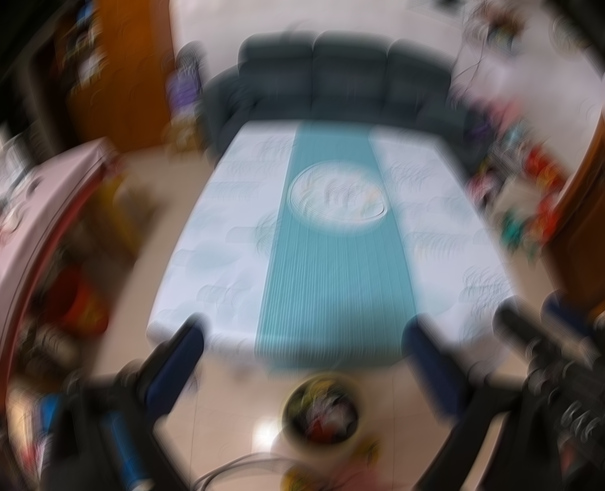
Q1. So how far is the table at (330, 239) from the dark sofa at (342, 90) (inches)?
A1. ~65.7in

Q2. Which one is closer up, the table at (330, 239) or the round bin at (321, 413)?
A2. The table is closer.

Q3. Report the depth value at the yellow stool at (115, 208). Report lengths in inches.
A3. It's roughly 39.3in from the lens.

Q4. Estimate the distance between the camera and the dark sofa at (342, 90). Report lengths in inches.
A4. The depth is 61.2in.

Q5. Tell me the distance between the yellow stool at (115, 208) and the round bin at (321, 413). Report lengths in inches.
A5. Best guess: 53.0in.

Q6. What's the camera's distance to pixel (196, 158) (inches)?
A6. Maybe 70.8in.

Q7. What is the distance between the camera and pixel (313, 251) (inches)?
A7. Pixel (313, 251) sits about 14.9in away.

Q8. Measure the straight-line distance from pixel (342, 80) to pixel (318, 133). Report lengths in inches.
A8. Straight line: 50.7in.

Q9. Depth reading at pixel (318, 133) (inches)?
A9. I'd estimate 25.6in.

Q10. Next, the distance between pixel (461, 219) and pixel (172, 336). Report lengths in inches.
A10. Close to 22.8in.

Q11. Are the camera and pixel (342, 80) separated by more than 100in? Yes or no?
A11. no

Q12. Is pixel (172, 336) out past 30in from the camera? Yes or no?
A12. no

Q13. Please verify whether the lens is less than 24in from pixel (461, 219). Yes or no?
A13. yes

